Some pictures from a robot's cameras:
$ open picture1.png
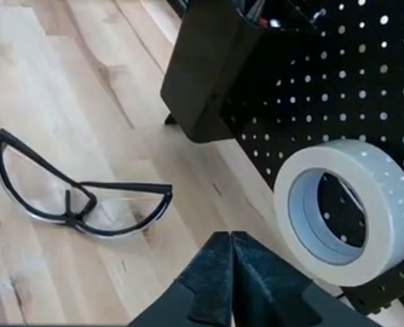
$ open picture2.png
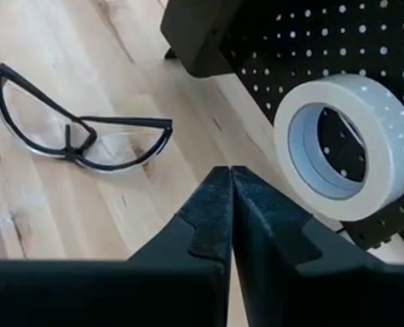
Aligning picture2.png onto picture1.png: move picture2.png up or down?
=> Down.
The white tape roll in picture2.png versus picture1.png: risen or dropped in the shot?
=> Risen.
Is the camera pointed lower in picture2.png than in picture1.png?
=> Yes.
